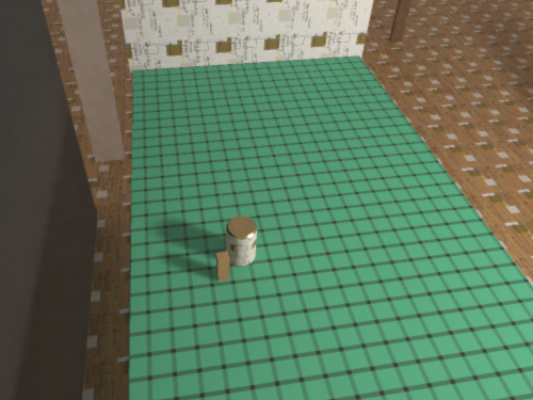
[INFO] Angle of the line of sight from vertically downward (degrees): 45
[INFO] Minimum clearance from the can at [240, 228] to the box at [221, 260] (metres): 0.023
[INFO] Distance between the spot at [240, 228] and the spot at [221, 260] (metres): 0.089
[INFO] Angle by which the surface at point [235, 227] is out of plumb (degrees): 88
